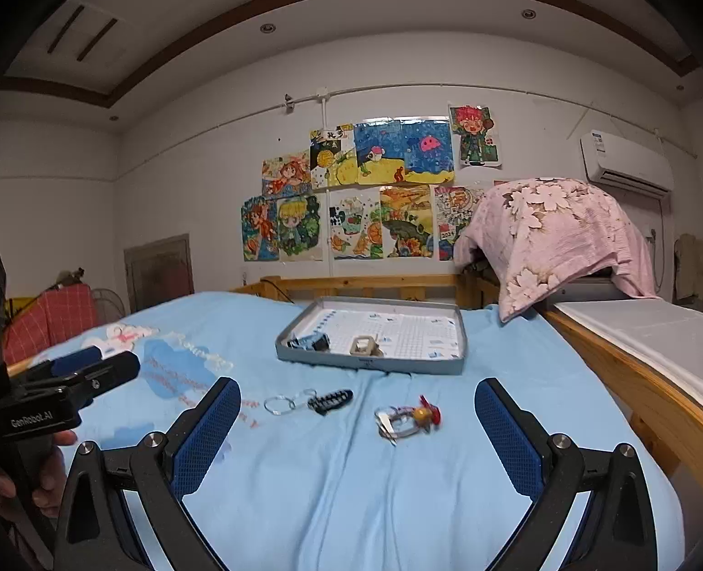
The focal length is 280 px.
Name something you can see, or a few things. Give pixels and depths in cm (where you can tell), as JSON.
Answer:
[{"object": "black hair clip", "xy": [331, 400], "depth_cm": 36.3}, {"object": "blue hair clip", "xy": [309, 342], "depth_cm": 50.0}, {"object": "grey tray", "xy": [370, 362], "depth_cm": 45.4}, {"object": "wooden bed rail", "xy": [635, 394]}]

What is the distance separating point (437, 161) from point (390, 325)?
102.4cm

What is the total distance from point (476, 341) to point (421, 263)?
0.910 meters

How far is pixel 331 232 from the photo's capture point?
4.720ft

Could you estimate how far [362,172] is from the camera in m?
1.355

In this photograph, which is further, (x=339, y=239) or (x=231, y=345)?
(x=339, y=239)

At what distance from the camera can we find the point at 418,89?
3.983 feet

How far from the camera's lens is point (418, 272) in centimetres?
137.3

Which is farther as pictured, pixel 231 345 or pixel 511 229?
pixel 511 229

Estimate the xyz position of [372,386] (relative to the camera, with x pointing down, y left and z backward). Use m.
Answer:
(0.154, -0.032, -0.408)

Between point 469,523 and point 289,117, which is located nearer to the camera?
point 469,523

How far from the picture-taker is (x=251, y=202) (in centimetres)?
151.5

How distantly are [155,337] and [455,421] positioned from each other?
57.6cm

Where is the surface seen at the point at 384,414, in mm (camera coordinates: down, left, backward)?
(159, -41, -320)

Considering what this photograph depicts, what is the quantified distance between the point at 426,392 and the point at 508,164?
132.5cm

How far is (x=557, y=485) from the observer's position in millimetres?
40

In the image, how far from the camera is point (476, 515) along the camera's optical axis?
0.490ft

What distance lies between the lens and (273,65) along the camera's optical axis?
1356 millimetres
